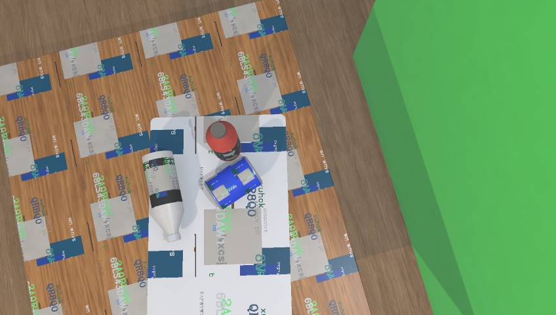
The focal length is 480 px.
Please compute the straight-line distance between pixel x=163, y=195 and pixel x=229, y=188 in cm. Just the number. 14
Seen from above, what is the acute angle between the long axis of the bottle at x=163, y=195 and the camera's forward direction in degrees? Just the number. 14
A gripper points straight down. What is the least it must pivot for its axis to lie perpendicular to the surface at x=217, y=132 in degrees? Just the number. 1
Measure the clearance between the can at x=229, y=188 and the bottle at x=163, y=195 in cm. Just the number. 6
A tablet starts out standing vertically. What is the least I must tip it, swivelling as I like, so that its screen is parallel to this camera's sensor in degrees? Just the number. 80
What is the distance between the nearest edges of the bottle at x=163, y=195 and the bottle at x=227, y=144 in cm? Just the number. 9
